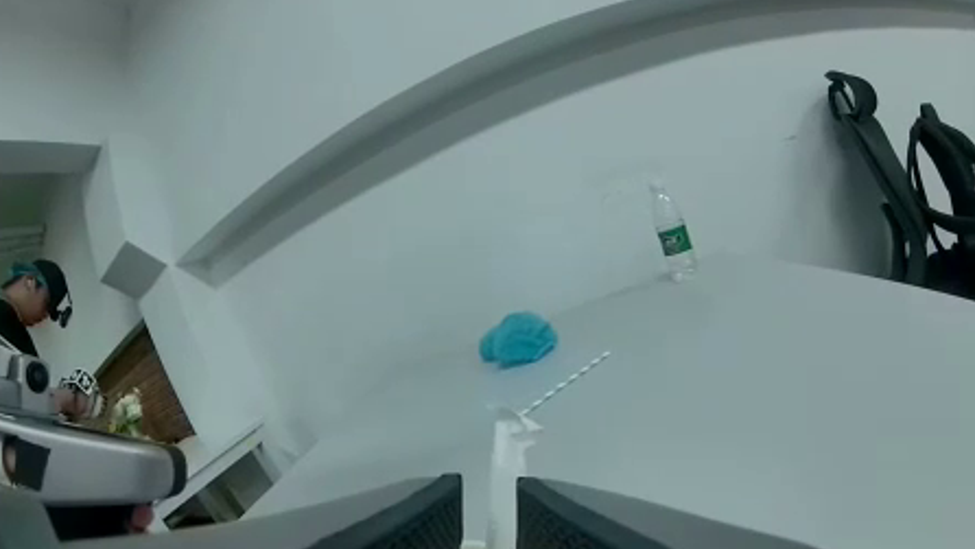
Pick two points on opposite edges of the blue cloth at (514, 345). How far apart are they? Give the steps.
Real size ≈ 12.5 cm
Edges: (495, 360), (545, 321)
Apparent size = sqrt((545 - 495)^2 + (360 - 321)^2) = 63 px
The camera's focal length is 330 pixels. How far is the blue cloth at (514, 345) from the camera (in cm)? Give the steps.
Depth = focal length * real size / apparent size = 330 * 12.5 / 63 = 65.5 cm
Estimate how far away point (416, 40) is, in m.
0.751
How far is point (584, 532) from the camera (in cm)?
6.9
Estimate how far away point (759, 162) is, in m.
0.817
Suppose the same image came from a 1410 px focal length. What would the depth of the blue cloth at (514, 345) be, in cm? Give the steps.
Depth = focal length * real size / apparent size = 1410 * 12.5 / 63 = 279.8 cm
